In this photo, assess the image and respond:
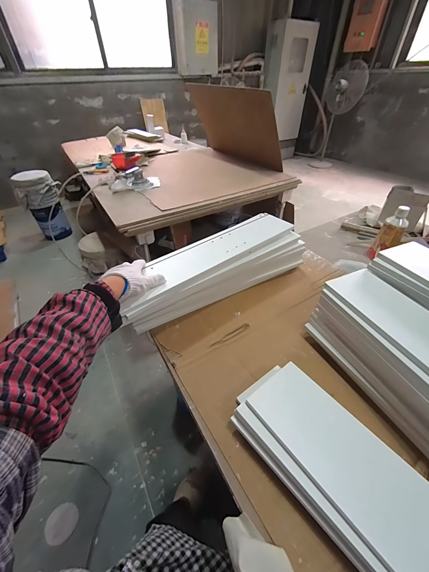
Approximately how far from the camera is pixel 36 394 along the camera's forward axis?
0.806ft

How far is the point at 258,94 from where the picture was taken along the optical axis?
57.02 inches

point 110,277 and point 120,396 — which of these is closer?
point 110,277

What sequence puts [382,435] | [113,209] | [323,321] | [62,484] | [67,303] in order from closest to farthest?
[67,303] → [382,435] → [323,321] → [62,484] → [113,209]

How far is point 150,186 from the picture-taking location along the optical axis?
1581 mm

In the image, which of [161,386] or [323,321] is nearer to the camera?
[323,321]

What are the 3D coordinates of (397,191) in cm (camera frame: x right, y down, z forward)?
(70.6, -36.5, 91.8)

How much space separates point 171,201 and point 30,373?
176.4 cm

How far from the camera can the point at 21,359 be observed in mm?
255

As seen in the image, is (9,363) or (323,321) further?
(323,321)

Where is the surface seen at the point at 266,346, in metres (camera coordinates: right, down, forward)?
(0.128, 0.148, 0.581)

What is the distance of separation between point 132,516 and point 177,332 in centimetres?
90.4

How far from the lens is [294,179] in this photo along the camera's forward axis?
5.410ft

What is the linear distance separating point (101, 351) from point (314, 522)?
143.6 centimetres

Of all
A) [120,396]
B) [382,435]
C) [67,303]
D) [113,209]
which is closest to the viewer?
[67,303]

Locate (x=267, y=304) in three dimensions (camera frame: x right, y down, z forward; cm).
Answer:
(15.3, 5.2, 68.2)

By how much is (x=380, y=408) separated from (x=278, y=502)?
0.263 m

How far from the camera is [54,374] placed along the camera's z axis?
0.287 metres

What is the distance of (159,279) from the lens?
1.743 ft

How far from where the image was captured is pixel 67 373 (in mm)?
297

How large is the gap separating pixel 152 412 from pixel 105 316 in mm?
1079

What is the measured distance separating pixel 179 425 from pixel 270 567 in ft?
3.154

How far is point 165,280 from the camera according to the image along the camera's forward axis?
53.8 cm
